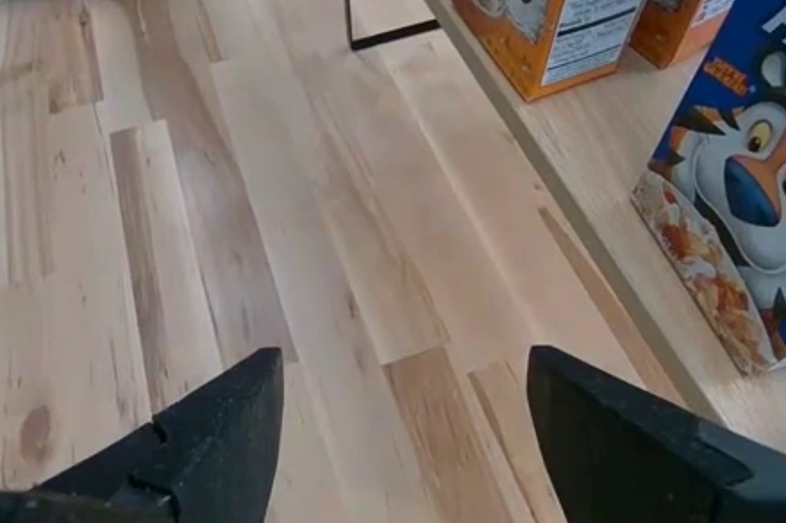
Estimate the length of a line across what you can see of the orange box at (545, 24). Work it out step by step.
Actual size ≈ 6.9 cm
Endpoints: (467, 24), (635, 24)
Apparent size = 635 - 467 = 168 px
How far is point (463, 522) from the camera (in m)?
0.291
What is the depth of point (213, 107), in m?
0.453
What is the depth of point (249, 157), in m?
0.425
